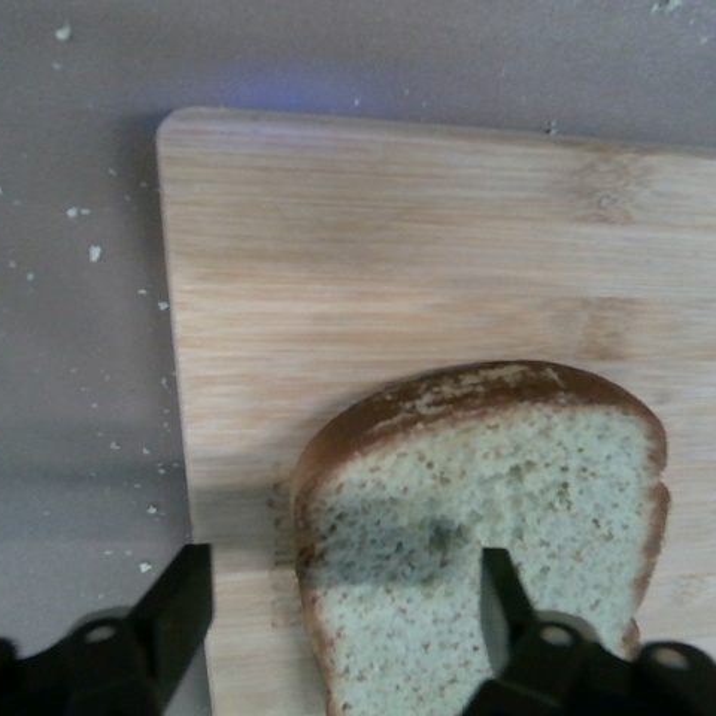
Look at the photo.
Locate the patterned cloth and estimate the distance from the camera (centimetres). I'd need a view that shows the patterned cloth, and this one doesn't.
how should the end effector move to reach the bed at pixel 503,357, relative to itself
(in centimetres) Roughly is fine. I can't find the bed in this picture.
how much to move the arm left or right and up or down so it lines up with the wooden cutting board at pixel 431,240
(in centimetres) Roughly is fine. 2 cm right, then 9 cm up
